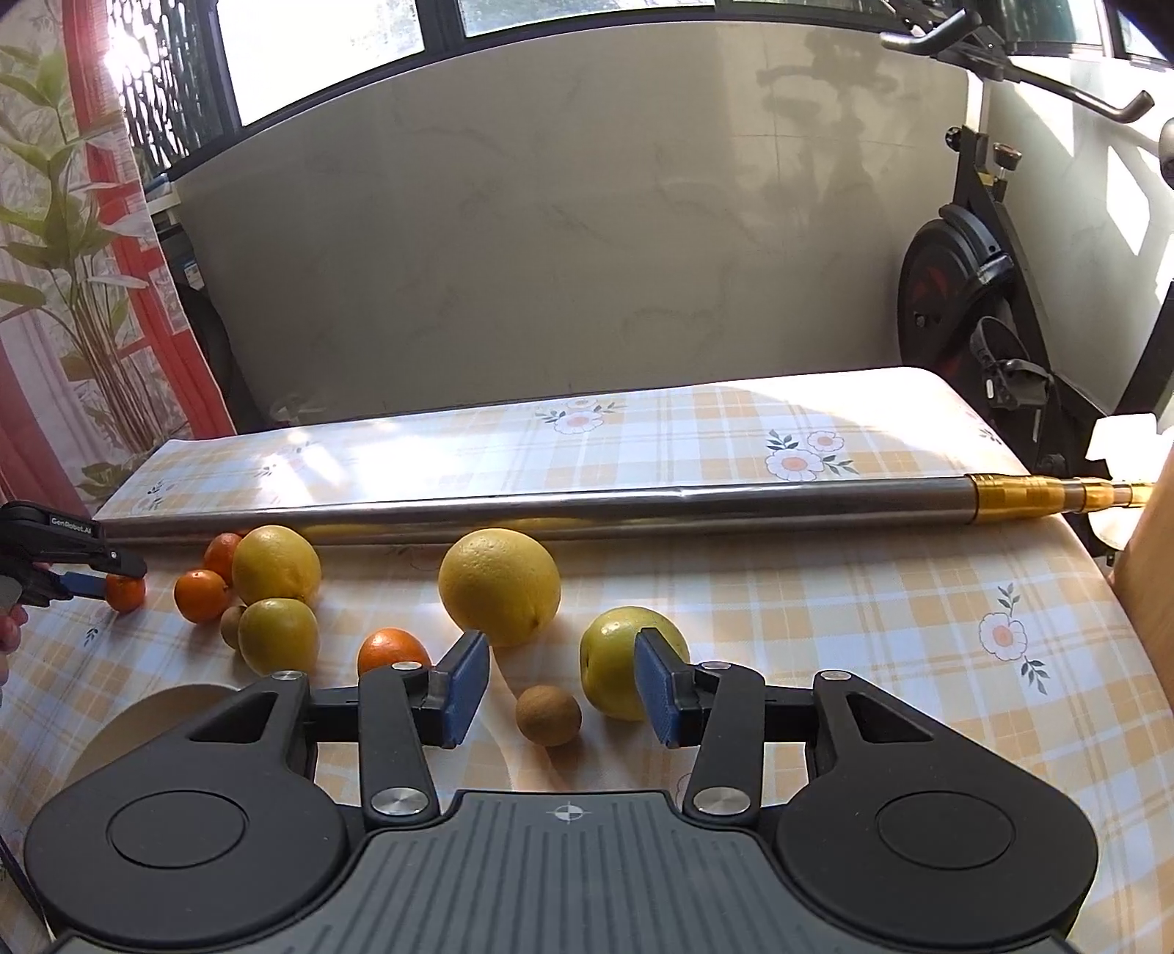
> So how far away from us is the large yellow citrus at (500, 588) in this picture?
The camera is 23.9 centimetres from the large yellow citrus at (500, 588).
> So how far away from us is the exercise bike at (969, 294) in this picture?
The camera is 72.6 centimetres from the exercise bike at (969, 294).
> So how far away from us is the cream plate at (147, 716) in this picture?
The camera is 22.9 centimetres from the cream plate at (147, 716).
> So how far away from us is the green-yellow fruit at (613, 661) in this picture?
The camera is 20.4 centimetres from the green-yellow fruit at (613, 661).
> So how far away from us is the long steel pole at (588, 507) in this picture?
The camera is 30.4 centimetres from the long steel pole at (588, 507).
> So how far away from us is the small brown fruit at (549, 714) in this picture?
The camera is 21.0 centimetres from the small brown fruit at (549, 714).
